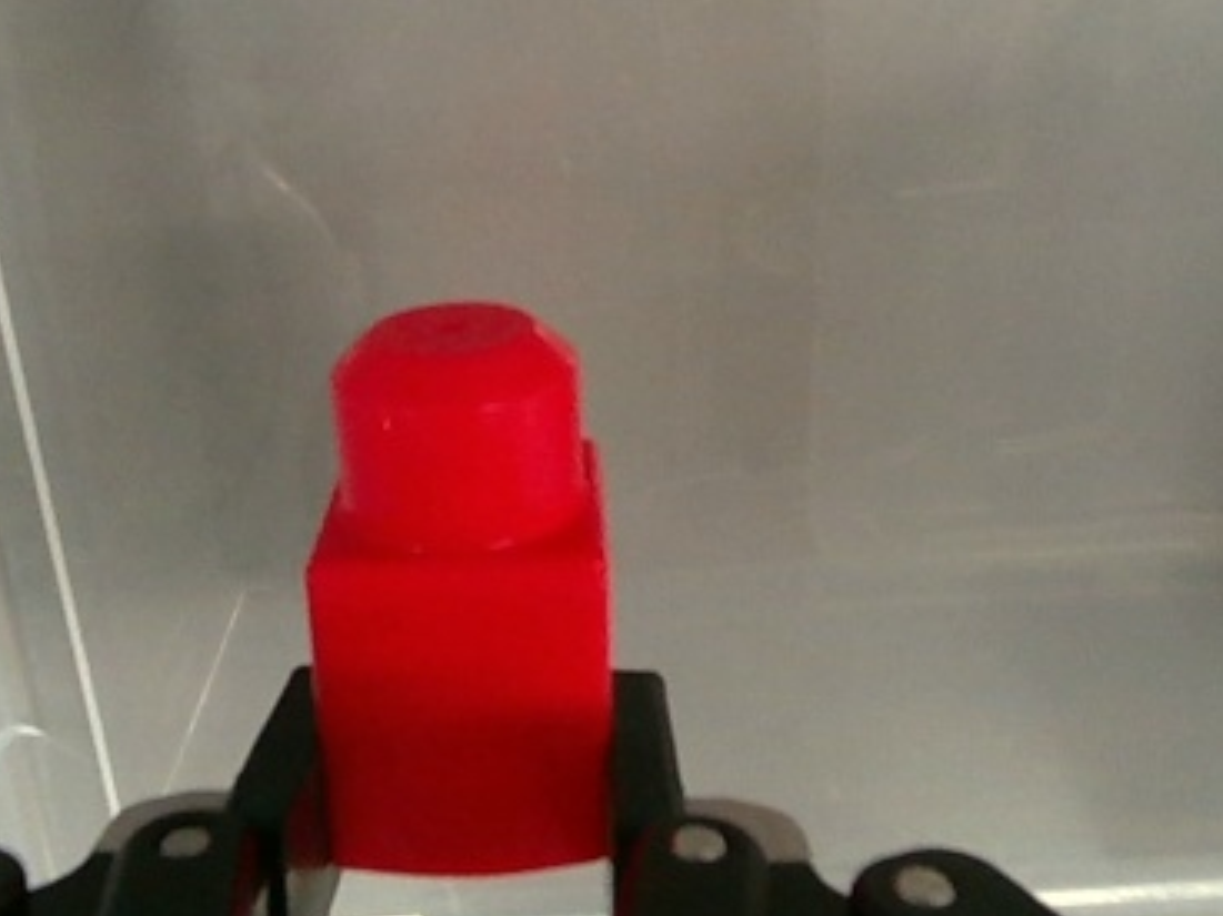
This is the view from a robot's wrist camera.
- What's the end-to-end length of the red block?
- Approximately 6.2 cm.
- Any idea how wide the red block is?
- Approximately 3.1 cm.
